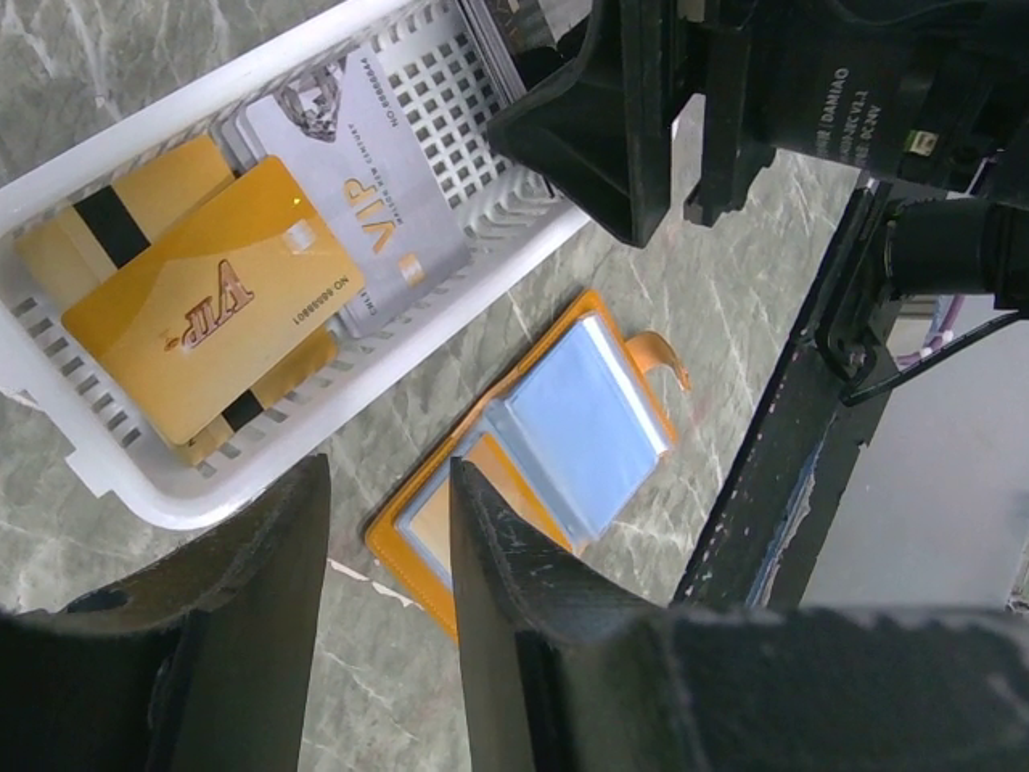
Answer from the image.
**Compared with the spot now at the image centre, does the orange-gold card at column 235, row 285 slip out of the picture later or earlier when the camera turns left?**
later

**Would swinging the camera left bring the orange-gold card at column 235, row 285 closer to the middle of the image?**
yes

